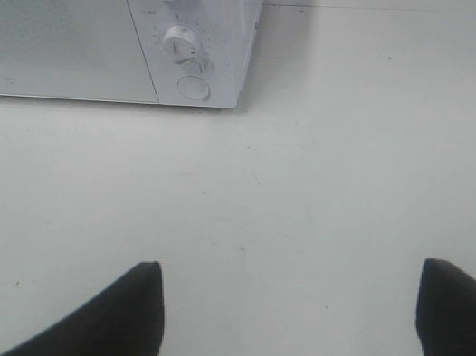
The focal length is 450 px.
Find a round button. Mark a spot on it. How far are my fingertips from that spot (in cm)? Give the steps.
Where the fingertips would meet: pixel (290, 293), depth ≈ 12.0 cm
Round button: pixel (192, 87), depth ≈ 51.2 cm
Forward = object depth - fingertip depth = 51.2 - 12.0 = 39.2 cm
Right of the fingertips ≈ -11.0 cm
Down from the fingertips ≈ -13.2 cm
Total distance = √(forward² + right² + down²) = √(39.2² + (-11.0)² + (-13.2)²) = 42.8 cm
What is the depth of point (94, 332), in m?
0.082
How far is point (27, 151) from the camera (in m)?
0.521
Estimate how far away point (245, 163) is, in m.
0.507
